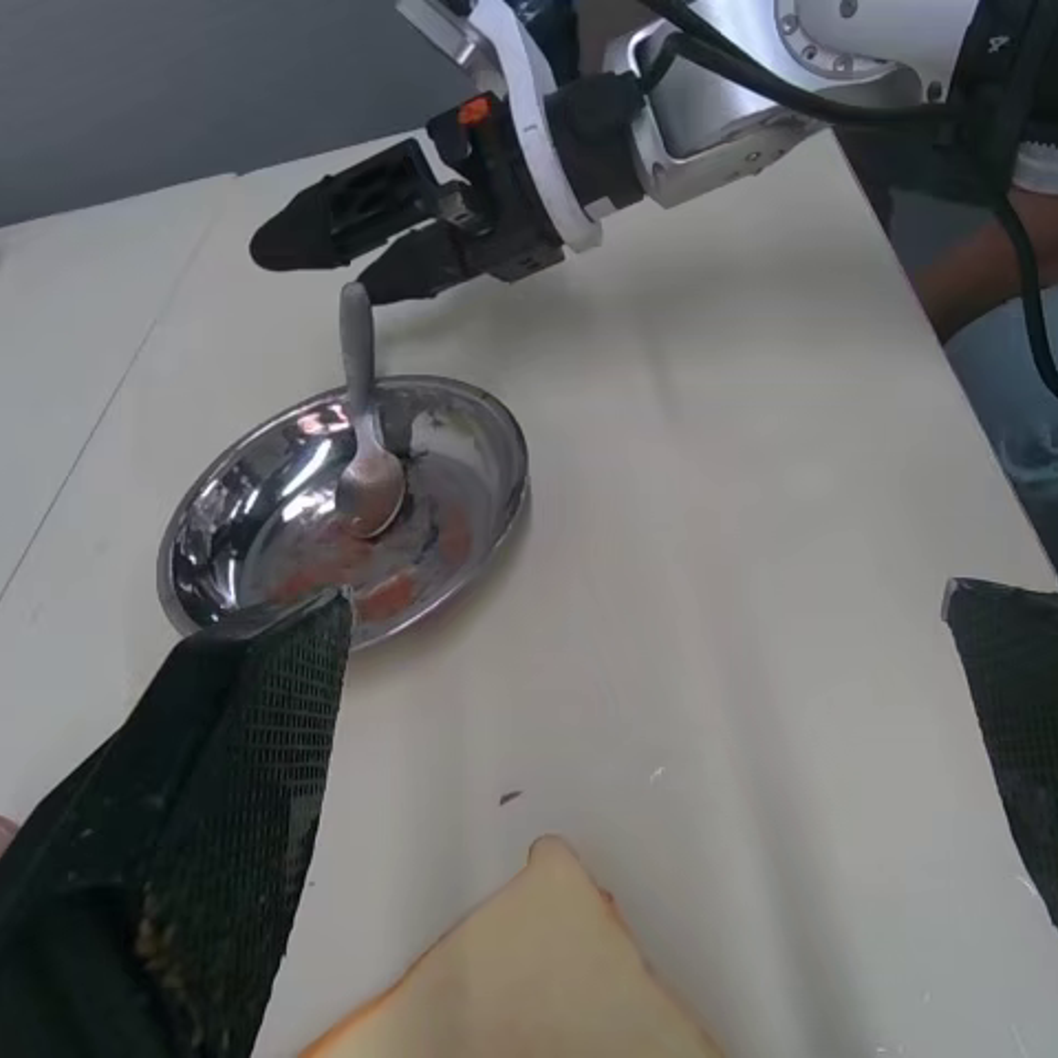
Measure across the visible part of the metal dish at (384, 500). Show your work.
Actual size ≈ 13.5 cm
Opposite edges: (165, 610), (520, 432)
Size in the image = √((520 - 165)² + (610 - 432)²) = 397 px
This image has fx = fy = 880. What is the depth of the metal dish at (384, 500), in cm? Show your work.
Depth = focal length × actual size / size in the image = 880 × 13.5 / 397 = 29.9 cm
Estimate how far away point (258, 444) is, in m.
0.339
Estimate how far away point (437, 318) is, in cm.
41.2
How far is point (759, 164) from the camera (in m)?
0.303
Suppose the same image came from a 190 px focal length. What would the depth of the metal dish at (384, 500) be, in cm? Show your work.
Depth = focal length × actual size / size in the image = 190 × 13.5 / 397 = 6.5 cm
